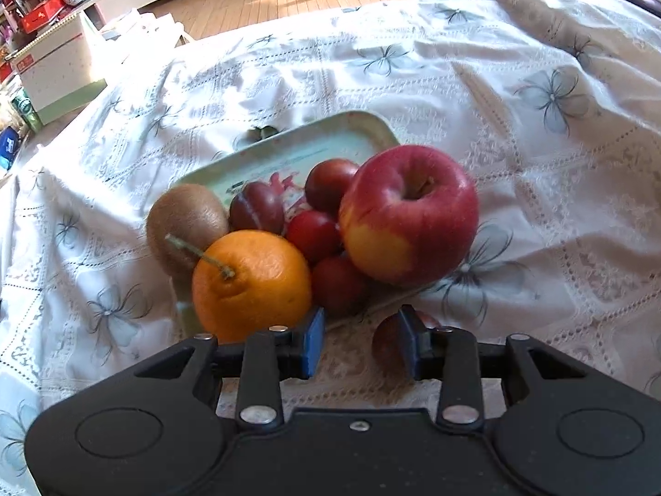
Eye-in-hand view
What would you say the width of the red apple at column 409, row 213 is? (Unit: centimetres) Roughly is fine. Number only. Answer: 7
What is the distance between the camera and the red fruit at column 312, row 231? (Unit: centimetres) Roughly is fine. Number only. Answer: 20
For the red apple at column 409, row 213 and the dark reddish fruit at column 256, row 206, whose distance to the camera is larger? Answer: dark reddish fruit
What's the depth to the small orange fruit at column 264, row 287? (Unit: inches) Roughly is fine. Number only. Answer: 6
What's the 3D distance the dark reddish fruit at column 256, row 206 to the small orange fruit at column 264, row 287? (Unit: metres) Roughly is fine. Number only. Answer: 0.07
